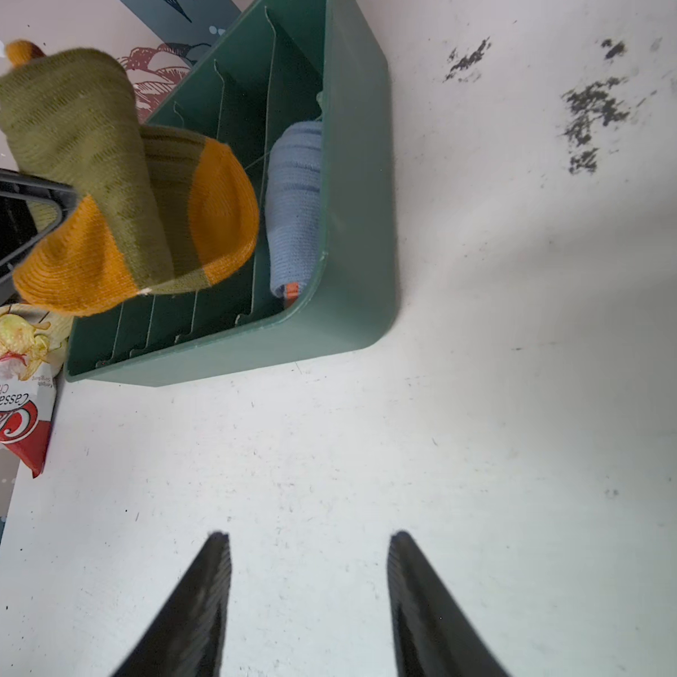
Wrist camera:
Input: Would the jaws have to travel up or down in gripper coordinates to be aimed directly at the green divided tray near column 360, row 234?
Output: It's up.
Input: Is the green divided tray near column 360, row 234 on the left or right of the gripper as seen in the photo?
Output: My answer: right.
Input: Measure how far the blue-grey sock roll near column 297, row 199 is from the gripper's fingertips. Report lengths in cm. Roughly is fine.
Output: 15 centimetres, roughly.
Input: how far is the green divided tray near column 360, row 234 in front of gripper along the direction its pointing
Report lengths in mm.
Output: 133 millimetres more.
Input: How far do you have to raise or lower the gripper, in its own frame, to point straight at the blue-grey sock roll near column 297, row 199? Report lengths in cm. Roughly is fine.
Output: Move 6 centimetres up.
